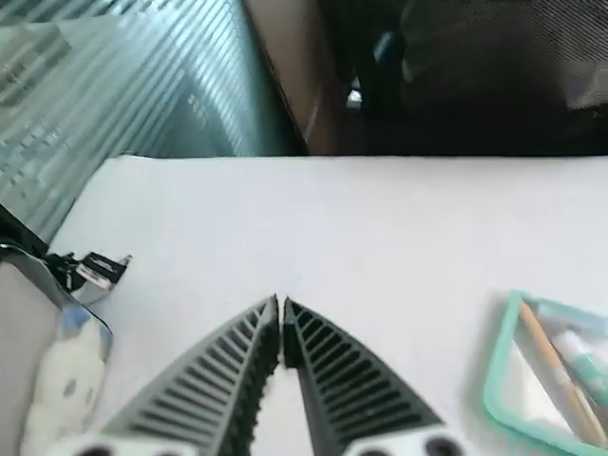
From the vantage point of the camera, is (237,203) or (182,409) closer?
(182,409)

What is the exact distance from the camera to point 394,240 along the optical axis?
43.6 cm

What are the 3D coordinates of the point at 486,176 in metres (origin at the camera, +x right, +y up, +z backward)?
(0.207, 0.049, -0.462)

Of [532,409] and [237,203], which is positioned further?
[237,203]

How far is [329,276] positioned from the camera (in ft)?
1.390

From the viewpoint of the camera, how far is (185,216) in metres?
0.489

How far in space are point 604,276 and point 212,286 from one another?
1.199ft

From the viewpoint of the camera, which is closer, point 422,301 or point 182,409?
point 182,409

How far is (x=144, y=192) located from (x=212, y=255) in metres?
0.130

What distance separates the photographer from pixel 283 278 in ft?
1.408

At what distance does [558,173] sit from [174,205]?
0.417m

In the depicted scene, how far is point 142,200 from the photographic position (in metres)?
0.510

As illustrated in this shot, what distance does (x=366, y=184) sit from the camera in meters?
0.477

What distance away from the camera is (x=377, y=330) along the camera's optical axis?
389mm

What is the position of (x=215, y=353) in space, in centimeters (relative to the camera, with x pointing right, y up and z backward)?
(-1.8, -3.0, -9.8)

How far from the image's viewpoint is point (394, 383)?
0.286 feet

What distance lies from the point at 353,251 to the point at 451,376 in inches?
5.62

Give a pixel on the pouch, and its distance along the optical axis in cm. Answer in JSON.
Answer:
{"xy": [504, 380], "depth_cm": 35.5}
